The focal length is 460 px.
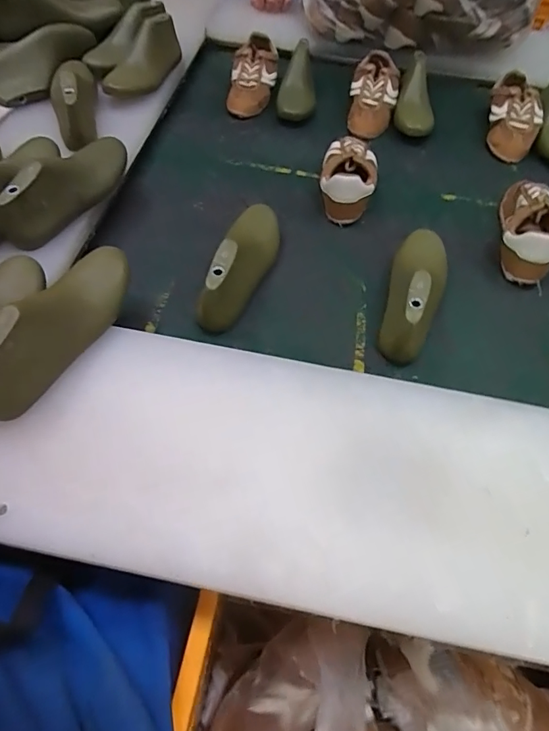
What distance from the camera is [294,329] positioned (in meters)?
0.617

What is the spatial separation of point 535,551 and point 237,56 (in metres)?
0.978

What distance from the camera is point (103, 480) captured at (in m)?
0.435

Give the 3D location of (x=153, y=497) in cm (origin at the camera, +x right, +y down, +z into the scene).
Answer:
(-11.4, 12.3, 43.5)

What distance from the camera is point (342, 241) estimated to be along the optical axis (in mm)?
715

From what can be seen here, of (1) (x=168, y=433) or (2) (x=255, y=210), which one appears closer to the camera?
(1) (x=168, y=433)

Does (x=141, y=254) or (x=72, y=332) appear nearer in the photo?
(x=72, y=332)

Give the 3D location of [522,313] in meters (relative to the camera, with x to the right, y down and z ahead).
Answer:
(0.356, -0.076, 0.667)

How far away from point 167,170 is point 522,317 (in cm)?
60.5

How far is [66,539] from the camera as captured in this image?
16.17 inches

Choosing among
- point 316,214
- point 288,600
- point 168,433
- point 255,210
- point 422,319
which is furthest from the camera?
point 316,214

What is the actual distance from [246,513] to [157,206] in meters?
0.521

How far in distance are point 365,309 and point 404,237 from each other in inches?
6.15

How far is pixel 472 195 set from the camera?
0.805 m

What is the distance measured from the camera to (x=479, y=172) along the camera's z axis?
2.800 ft

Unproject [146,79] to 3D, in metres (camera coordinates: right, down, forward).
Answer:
(-0.223, -0.499, 0.767)

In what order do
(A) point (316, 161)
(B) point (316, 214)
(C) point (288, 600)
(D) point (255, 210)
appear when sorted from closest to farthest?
(C) point (288, 600)
(D) point (255, 210)
(B) point (316, 214)
(A) point (316, 161)

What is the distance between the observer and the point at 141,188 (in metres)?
0.735

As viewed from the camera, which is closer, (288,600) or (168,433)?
(288,600)

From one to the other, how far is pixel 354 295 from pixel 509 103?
23.12 inches

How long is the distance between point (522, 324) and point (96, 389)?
0.571m

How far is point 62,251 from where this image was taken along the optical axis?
0.590 m

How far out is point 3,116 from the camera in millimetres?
727
